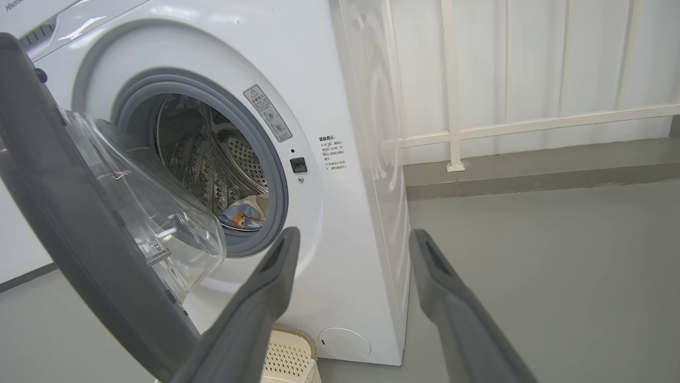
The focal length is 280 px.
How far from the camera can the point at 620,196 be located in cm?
85.8

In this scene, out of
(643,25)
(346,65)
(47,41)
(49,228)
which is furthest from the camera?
(643,25)

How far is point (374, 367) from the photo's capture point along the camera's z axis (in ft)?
1.783

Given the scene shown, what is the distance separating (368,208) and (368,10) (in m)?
0.316

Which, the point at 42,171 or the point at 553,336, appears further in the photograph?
the point at 553,336

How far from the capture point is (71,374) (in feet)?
2.329

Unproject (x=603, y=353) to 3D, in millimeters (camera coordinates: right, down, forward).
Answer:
(475, 292, 460)

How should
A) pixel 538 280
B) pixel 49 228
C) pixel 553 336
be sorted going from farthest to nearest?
pixel 538 280 > pixel 553 336 > pixel 49 228

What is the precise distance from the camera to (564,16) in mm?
836

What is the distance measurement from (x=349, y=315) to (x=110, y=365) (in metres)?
0.717

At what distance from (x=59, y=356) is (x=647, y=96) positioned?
2076 millimetres

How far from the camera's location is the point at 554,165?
0.993 m

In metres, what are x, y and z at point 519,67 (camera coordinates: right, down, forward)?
(0.636, -0.440, 0.939)

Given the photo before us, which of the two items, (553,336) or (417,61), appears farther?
(417,61)

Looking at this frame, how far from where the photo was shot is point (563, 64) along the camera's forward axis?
2.935 ft

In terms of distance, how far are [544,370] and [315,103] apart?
593 millimetres

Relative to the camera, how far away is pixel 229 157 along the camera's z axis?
785 mm

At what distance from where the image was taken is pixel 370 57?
1.414 feet

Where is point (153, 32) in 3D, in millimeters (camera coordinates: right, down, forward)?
(-243, -208, 354)

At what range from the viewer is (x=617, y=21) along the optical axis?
0.804m

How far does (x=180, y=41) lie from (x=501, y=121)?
107.7cm

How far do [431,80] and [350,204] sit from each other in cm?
81.9

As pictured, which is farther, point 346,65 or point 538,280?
point 538,280
